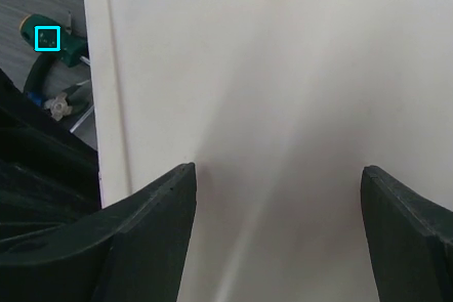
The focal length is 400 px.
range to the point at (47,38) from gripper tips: 34.3 cm
